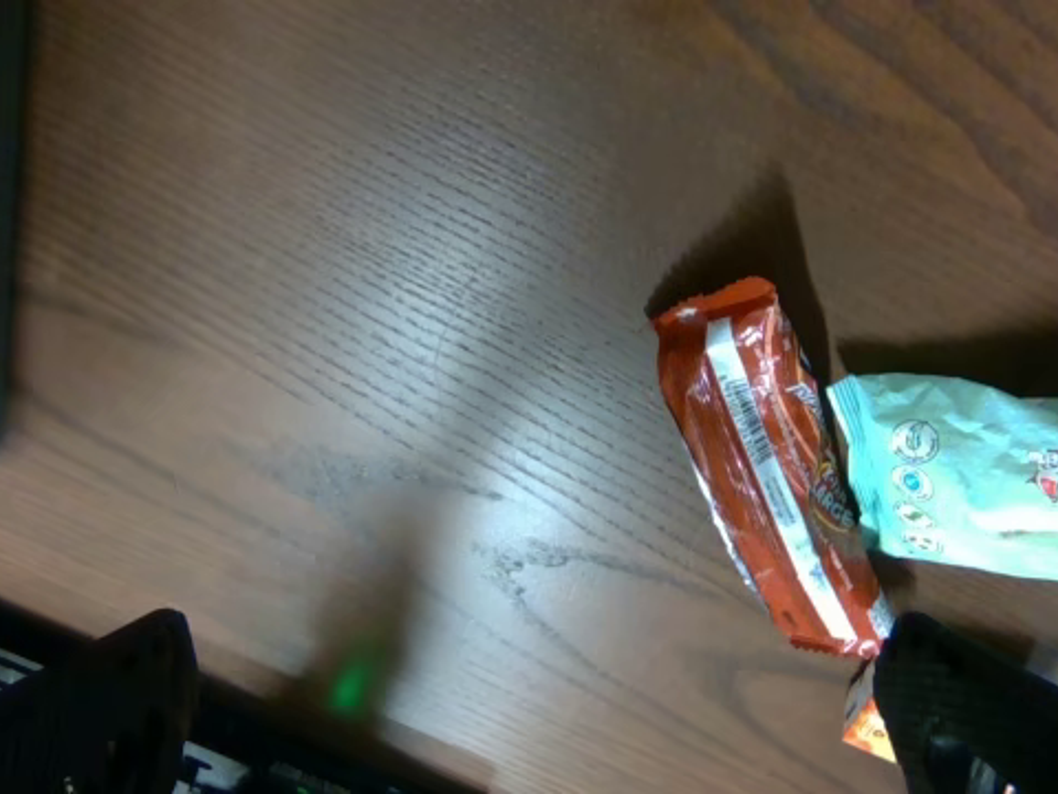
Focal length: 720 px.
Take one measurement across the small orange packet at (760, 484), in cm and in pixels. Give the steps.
True size: about 5.0 cm
Edge pixels: (710, 505), (835, 455)
Size in pixels = sqrt((835 - 710)^2 + (505 - 455)^2) = 135 px
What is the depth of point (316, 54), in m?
0.231
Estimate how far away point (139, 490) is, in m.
0.331
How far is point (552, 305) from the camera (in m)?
0.260
